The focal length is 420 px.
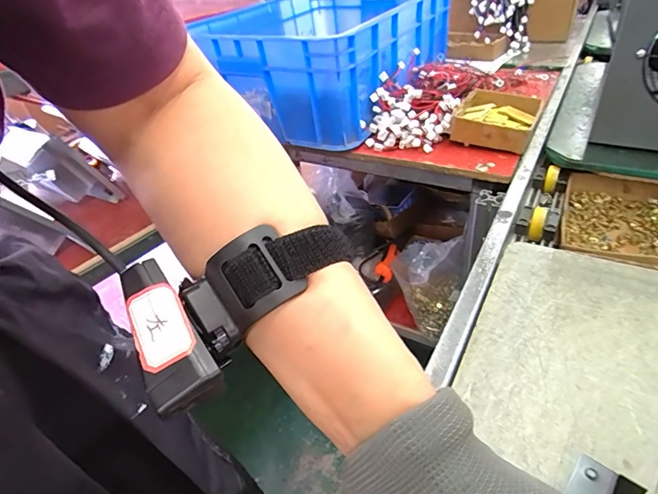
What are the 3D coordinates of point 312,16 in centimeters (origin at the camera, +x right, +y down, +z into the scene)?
(-4.4, -65.6, 121.2)

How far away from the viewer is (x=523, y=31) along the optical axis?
1.081 metres

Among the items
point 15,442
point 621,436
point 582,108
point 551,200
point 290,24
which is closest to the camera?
point 15,442

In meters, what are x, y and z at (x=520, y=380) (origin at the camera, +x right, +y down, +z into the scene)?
(0.164, 0.115, 0.349)

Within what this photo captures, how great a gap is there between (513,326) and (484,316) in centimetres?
2.9

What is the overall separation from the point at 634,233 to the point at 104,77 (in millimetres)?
656

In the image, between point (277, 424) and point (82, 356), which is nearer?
point (82, 356)

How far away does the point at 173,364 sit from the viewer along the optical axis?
0.601 ft

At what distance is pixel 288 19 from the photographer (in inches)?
45.07

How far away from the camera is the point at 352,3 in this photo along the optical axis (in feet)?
3.767

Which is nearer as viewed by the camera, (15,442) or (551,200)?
(15,442)

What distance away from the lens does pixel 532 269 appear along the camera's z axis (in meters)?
0.457

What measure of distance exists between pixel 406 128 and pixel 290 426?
34.38 inches

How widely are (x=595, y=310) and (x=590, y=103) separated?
1.938 ft

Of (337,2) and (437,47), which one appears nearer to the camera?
(437,47)

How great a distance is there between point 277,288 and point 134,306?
6.7 cm

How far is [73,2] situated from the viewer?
0.167 metres

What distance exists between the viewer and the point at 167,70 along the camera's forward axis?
0.204 metres

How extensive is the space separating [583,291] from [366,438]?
14.45 inches

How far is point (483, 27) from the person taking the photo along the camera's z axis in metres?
1.105

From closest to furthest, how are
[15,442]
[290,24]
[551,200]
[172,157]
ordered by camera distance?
[172,157] → [15,442] → [551,200] → [290,24]

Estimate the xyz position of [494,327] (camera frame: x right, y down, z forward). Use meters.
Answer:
(0.161, 0.079, 0.398)

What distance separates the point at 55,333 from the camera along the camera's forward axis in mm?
296
